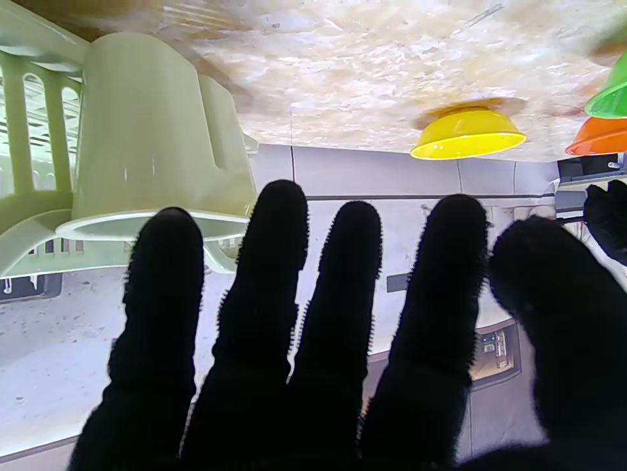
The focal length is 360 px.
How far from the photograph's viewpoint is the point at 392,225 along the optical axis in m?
0.78

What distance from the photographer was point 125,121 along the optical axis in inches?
6.65

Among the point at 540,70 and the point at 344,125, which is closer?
the point at 540,70

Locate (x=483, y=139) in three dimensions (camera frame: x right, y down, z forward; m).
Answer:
(0.259, -0.146, 0.548)

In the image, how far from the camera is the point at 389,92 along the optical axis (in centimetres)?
42.1

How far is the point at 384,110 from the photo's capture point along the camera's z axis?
0.48 meters

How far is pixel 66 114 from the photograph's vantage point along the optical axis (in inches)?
7.98

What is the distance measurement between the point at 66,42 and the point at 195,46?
0.13 meters

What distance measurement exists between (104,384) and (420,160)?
2.456 ft

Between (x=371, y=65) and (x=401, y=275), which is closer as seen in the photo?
(x=371, y=65)

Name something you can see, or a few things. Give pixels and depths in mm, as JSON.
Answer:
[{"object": "cutlery cup", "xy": [154, 138], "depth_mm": 173}]

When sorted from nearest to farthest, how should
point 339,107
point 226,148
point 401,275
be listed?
1. point 226,148
2. point 339,107
3. point 401,275

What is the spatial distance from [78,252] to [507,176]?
1.02 m

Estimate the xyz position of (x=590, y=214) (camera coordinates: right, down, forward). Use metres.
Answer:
(0.249, -0.019, 0.323)

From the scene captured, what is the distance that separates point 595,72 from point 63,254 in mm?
674

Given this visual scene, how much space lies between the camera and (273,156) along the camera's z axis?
0.64 metres

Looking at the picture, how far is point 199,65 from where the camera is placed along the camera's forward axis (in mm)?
323

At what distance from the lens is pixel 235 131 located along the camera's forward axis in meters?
0.24
